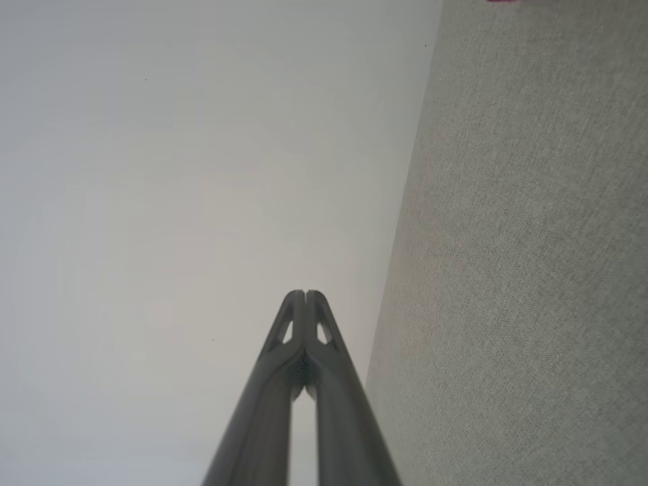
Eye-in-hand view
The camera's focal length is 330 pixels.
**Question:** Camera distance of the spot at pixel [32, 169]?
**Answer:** 47.4 centimeters

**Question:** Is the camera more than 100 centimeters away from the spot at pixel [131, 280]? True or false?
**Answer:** false

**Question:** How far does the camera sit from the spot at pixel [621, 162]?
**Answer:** 13.3 centimeters

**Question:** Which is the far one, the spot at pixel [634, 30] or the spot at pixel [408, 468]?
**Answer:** the spot at pixel [408, 468]

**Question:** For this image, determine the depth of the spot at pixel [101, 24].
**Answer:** 41.1 centimeters

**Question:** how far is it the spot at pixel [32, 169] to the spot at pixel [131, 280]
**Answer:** 23.5 centimeters

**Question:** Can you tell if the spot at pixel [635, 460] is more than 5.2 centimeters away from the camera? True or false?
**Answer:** true

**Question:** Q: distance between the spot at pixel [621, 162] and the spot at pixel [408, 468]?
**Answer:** 37.0 centimeters

